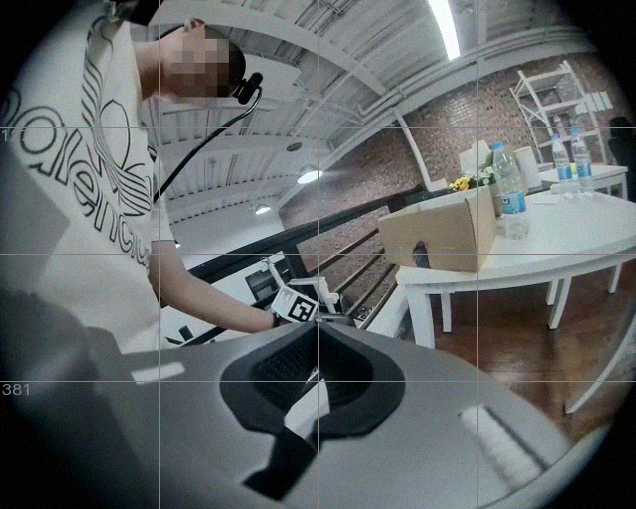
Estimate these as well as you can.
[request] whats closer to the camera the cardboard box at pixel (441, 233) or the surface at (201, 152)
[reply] The cardboard box at pixel (441, 233)
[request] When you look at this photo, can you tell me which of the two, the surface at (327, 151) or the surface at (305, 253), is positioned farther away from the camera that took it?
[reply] The surface at (305, 253)
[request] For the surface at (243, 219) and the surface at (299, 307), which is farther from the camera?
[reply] The surface at (243, 219)
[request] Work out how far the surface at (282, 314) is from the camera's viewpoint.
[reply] 31.1 cm
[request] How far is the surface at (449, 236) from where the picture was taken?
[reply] 21.8 cm
